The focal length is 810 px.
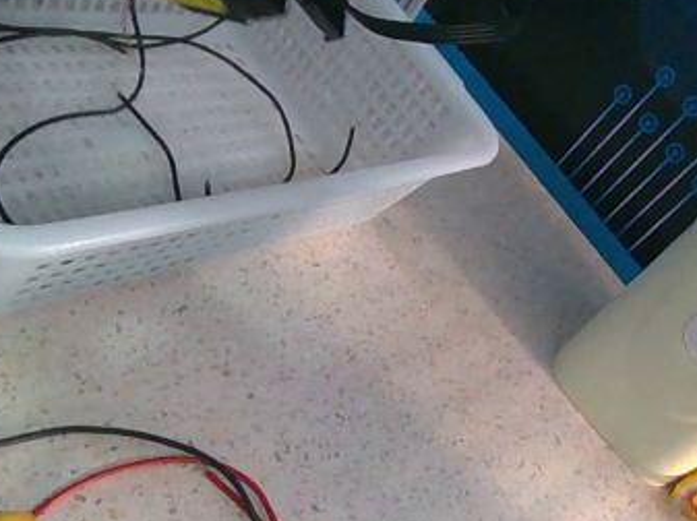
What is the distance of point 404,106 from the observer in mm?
545

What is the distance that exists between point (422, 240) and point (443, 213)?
0.043m

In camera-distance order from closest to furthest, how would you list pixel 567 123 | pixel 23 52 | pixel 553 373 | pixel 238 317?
pixel 238 317 < pixel 23 52 < pixel 553 373 < pixel 567 123

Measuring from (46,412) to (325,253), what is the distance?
208 millimetres

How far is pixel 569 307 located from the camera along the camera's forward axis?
61.9 cm

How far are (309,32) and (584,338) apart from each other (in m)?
0.292

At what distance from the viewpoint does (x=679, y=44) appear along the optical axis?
669 mm

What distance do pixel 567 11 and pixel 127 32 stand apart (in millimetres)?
406

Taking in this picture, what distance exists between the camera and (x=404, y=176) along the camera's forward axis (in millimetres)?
438

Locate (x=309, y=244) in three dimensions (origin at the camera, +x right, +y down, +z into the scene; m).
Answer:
(-0.024, -0.010, 0.524)

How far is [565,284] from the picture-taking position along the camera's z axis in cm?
63.7

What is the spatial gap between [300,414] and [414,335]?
110 mm

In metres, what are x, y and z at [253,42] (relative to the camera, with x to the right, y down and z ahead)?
(-0.069, -0.162, 0.610)

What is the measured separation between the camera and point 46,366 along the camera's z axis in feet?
1.273

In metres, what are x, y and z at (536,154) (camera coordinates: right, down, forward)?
(0.185, -0.104, 0.777)

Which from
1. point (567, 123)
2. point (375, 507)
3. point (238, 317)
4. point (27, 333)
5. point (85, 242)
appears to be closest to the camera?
point (85, 242)

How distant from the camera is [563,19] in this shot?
74.4 centimetres

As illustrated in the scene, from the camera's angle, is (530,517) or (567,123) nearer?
(530,517)

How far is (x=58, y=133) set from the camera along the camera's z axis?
0.476 m

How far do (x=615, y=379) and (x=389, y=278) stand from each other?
0.164 meters

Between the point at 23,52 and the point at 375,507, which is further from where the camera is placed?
the point at 23,52

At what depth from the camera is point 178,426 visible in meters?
0.399

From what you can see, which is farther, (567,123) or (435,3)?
(435,3)
